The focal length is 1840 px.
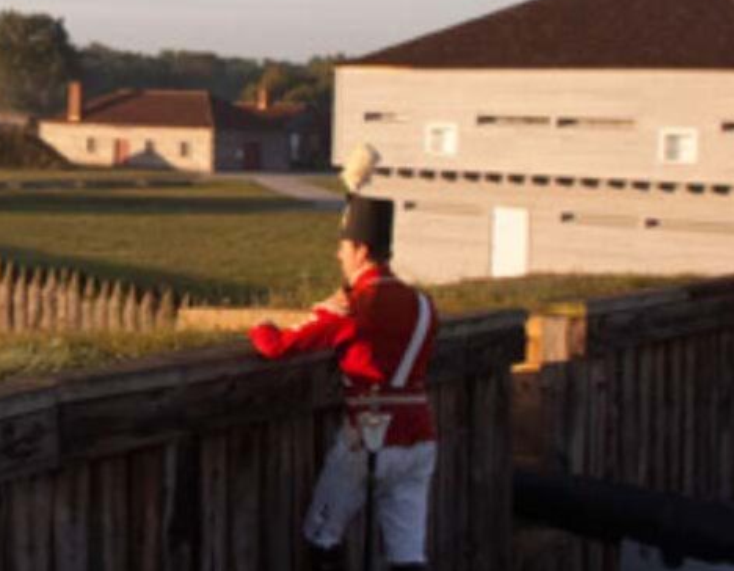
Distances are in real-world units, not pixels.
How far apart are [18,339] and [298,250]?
40.3 meters

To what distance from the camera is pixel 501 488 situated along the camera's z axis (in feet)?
27.7

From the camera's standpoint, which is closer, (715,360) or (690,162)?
(715,360)

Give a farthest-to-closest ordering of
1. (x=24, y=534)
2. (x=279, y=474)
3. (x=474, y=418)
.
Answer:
(x=474, y=418), (x=279, y=474), (x=24, y=534)

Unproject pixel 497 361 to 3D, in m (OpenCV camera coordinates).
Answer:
(0.59, 0.34, 8.31)

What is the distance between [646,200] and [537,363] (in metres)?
29.6

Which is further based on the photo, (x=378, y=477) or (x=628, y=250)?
(x=628, y=250)

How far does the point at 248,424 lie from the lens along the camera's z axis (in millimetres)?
6608

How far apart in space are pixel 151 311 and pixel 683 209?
90.1 ft

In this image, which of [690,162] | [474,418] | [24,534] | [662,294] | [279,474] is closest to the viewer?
[24,534]

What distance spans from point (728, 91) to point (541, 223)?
570cm

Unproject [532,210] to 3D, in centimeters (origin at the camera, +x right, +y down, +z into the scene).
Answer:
(364, -164, 4069)

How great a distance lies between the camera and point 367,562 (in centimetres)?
736

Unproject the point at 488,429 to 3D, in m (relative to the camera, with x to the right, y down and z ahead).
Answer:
(0.55, 0.65, 8.31)

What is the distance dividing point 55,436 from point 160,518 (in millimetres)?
659

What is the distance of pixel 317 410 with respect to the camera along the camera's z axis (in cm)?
700

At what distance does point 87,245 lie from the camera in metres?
50.1

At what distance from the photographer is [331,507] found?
6.67 m

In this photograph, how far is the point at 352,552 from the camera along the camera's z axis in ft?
23.9

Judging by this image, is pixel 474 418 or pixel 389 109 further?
pixel 389 109

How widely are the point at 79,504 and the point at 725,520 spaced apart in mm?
3235

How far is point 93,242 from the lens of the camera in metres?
51.4

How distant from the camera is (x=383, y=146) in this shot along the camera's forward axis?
44016 millimetres
